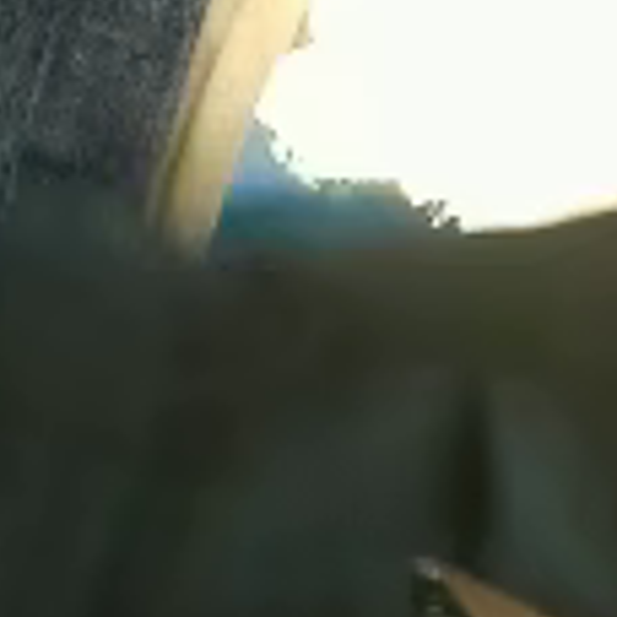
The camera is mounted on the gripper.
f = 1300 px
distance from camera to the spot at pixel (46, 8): 27 cm
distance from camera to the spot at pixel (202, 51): 29 cm
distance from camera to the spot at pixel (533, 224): 31 cm
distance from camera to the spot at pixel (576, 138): 31 cm
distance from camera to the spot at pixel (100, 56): 28 cm
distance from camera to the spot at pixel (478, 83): 31 cm
